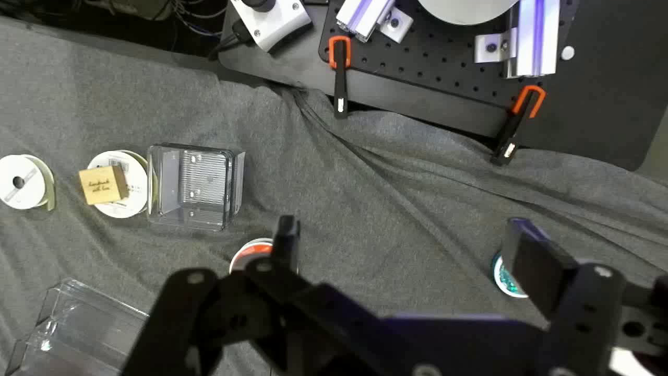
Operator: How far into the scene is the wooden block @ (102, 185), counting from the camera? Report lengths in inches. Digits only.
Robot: 21.3
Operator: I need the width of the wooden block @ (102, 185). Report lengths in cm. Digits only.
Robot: 6.1
